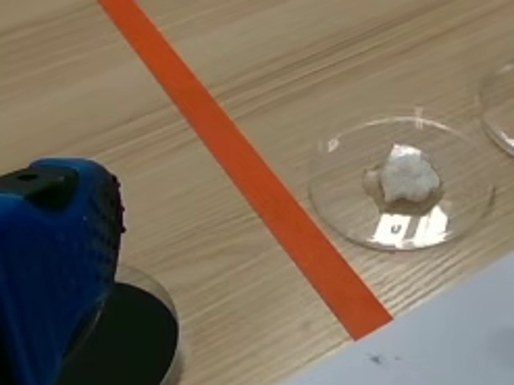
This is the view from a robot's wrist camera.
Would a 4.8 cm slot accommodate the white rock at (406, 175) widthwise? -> yes
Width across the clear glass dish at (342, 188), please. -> 8.7 cm
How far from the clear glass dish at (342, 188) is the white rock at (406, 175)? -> 3.4 cm
